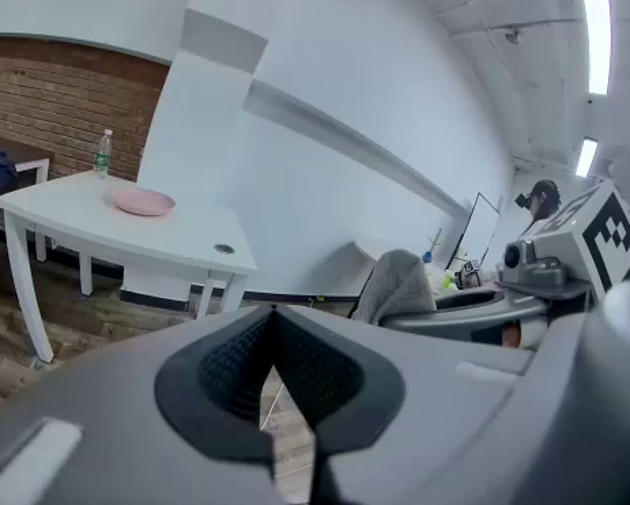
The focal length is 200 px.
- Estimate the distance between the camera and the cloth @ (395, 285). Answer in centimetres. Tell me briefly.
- Somewhere near 14.5 cm.
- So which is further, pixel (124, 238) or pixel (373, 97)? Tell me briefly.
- It would be pixel (373, 97).
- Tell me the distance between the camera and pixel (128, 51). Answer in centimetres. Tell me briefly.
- It's 43.0 cm away.
